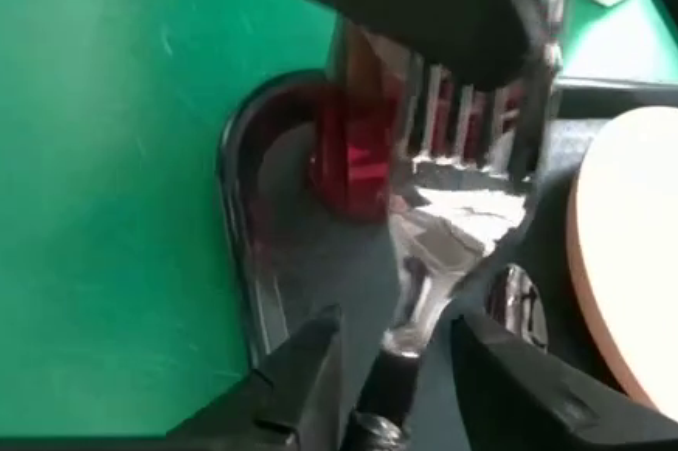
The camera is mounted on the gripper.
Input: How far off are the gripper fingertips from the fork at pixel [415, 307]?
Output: 1.5 cm
